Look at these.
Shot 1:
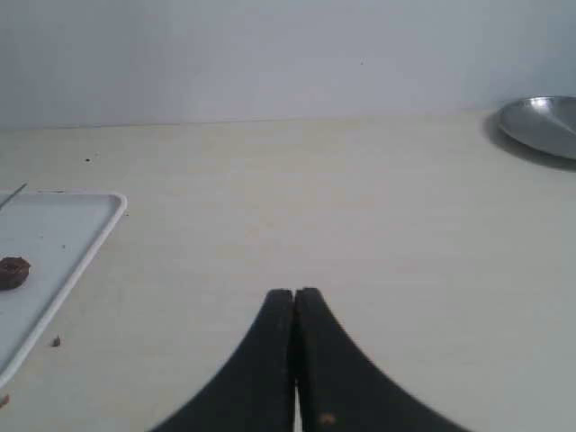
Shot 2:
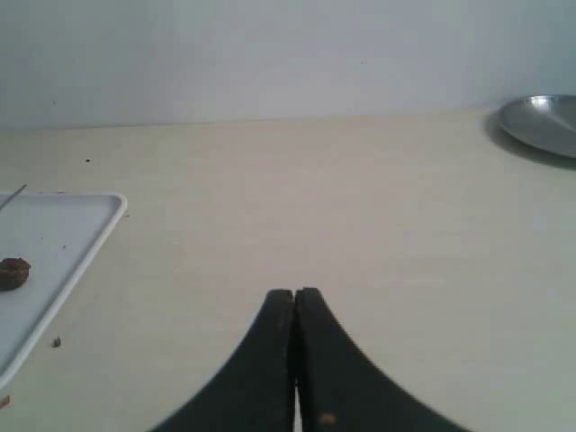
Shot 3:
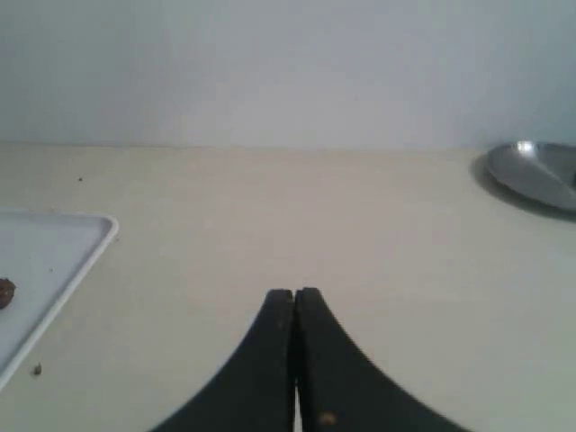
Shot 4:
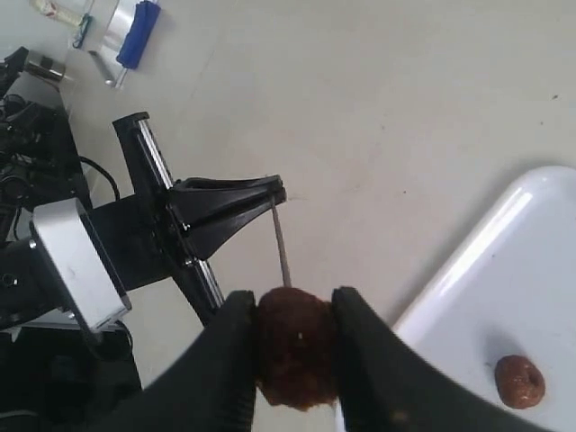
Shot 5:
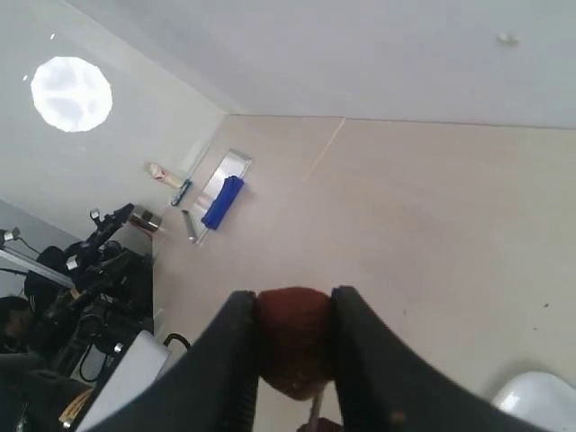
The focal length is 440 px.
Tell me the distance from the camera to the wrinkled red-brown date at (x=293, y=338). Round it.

That's 4 inches.

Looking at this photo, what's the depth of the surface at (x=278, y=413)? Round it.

It's 21 inches away.

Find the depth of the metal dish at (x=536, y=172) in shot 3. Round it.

Somewhere near 24 inches.

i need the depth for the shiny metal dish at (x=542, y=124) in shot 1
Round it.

Looks like 23 inches.

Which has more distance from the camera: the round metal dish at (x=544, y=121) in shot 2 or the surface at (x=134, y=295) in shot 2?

It would be the round metal dish at (x=544, y=121) in shot 2.

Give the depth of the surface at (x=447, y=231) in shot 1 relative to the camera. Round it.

Roughly 17 inches from the viewpoint.

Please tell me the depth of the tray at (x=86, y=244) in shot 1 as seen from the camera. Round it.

About 17 inches from the camera.

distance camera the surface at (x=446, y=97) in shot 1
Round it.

Roughly 25 inches from the viewpoint.

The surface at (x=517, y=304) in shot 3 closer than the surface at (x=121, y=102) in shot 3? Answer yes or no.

Yes.

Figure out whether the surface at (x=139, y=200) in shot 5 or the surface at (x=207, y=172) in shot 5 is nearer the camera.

The surface at (x=207, y=172) in shot 5 is in front.

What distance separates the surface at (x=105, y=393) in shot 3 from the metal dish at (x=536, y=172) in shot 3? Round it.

My estimate is 22 inches.

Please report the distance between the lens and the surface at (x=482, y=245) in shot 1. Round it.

It's 16 inches away.

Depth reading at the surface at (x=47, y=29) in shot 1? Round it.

About 24 inches.

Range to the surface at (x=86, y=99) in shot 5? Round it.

Roughly 72 inches from the viewpoint.

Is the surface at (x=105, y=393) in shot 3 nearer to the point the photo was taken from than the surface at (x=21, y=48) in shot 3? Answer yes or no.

Yes.

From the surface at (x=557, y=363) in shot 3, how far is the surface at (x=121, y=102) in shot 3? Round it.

Approximately 24 inches.

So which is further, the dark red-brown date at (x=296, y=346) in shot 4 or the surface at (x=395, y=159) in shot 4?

The more distant is the surface at (x=395, y=159) in shot 4.

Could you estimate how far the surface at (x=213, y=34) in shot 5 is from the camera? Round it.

Its depth is about 37 inches.

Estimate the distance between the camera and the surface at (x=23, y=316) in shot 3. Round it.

15 inches or so.

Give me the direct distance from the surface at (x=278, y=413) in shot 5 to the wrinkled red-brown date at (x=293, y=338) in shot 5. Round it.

I'd say 20 inches.

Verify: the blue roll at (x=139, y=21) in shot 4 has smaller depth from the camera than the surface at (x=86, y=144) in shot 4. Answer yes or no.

Yes.

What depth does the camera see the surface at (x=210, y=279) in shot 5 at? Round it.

Depth: 40 inches.

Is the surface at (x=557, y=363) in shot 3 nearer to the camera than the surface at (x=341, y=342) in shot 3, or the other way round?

It looks like the surface at (x=341, y=342) in shot 3 is nearer.

